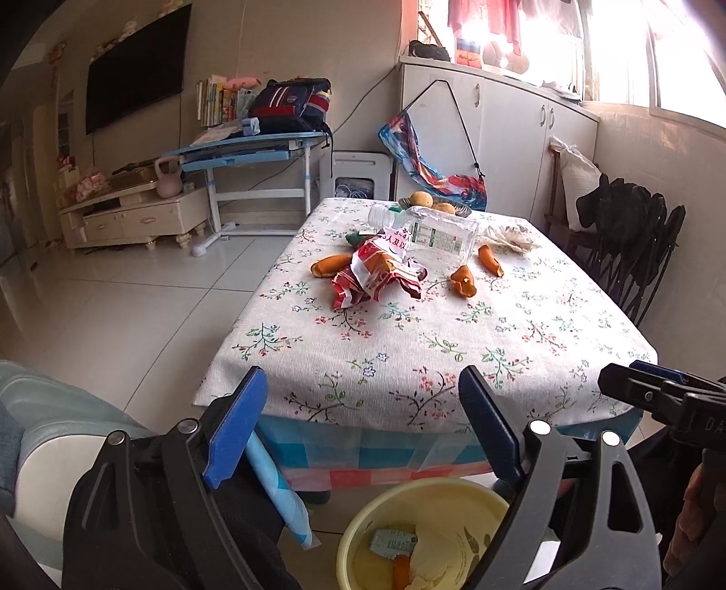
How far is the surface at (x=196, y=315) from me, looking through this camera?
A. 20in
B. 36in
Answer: B.
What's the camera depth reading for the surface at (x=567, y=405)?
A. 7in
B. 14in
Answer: A.
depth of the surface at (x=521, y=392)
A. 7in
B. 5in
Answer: A.
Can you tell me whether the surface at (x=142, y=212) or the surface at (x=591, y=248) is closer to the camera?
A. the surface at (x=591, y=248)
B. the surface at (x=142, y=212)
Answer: A.
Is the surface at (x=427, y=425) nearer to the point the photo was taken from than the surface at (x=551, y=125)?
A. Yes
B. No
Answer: A.
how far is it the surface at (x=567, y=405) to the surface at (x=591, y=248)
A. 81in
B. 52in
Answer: B.
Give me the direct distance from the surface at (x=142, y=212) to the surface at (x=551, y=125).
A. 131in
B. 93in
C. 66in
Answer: B.
